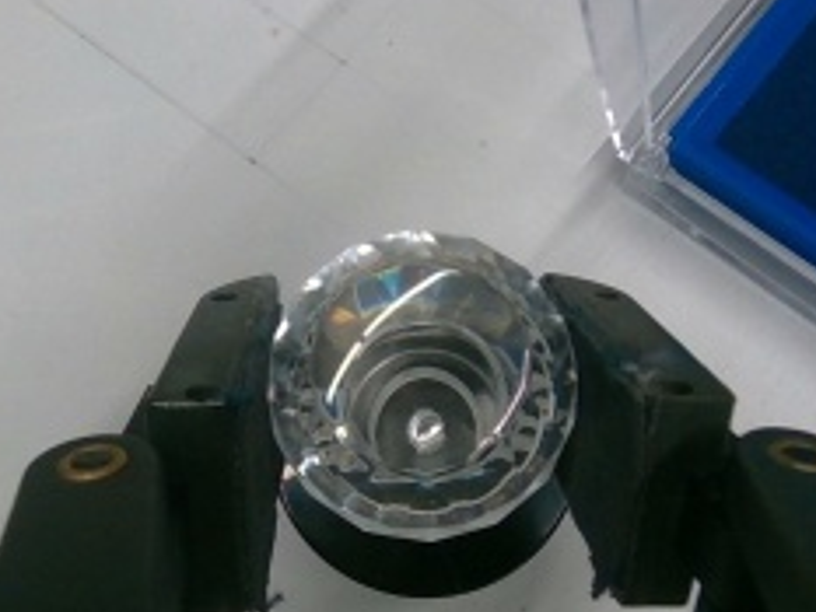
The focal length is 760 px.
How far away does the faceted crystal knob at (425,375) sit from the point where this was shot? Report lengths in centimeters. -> about 9.2 centimeters
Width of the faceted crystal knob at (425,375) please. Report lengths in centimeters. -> about 3.7 centimeters
